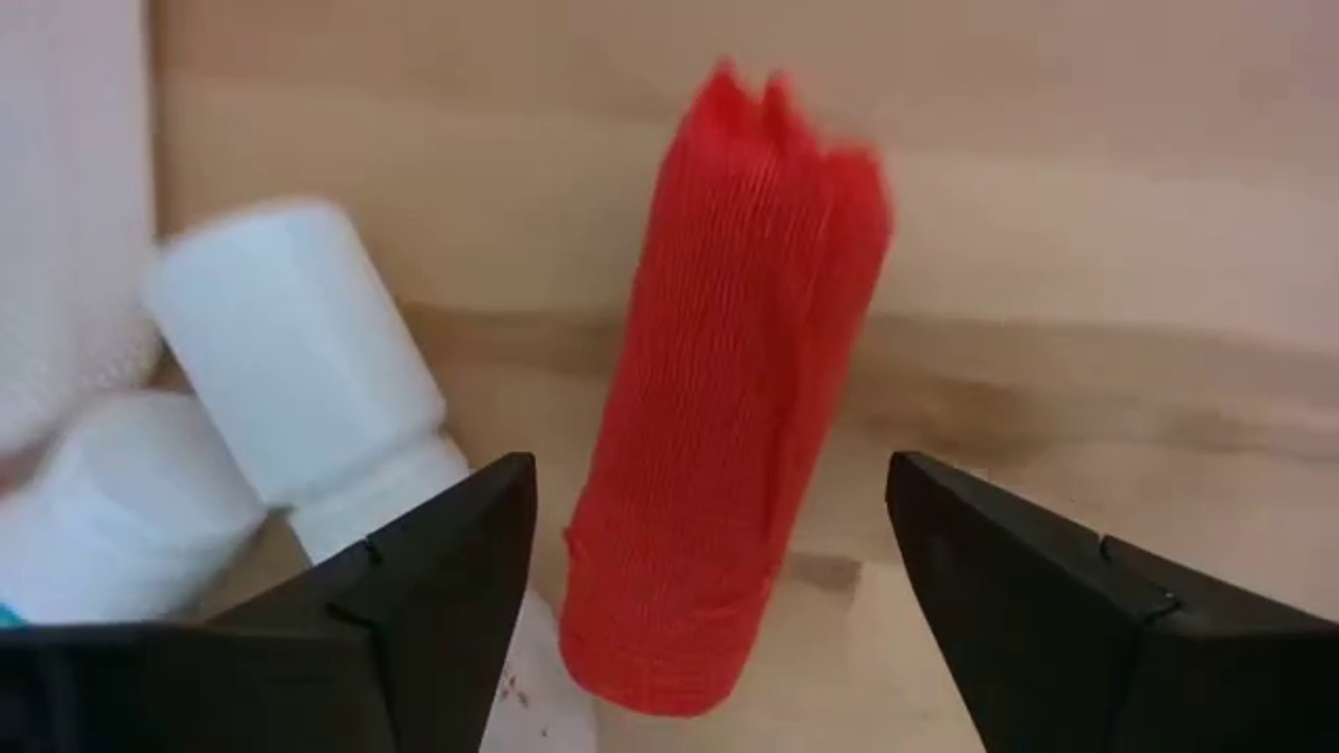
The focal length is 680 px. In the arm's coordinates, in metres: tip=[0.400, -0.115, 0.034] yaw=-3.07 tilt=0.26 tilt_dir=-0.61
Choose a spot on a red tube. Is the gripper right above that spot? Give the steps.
Red tube: pixel (720, 398)
Going straight down, the gripper lands at: (736, 470)
Gap right in the picture ≈ -0.003 m
Gap up in the picture ≈ 0.013 m
Picture right, in the arm's axes = (cos(yaw), sin(yaw)) = (cos(-3.07), sin(-3.07)) = (-0.997, -0.072)
Picture up, in the arm's axes = (-sin(yaw), cos(yaw)) = (0.072, -0.997)
Move = gap right × picture right + gap up × picture up = -0.003 × (-0.997, -0.072) + 0.013 × (0.072, -0.997) = (0.004, -0.013) m
New position = tip + move = (0.400, -0.115) + (0.004, -0.013) = (0.404, -0.128) m
Length of the move = √(0.004² + (-0.013)²) = 0.014 m
Lined up (within 0.02 m)? 0.014 < 0.02, so yes
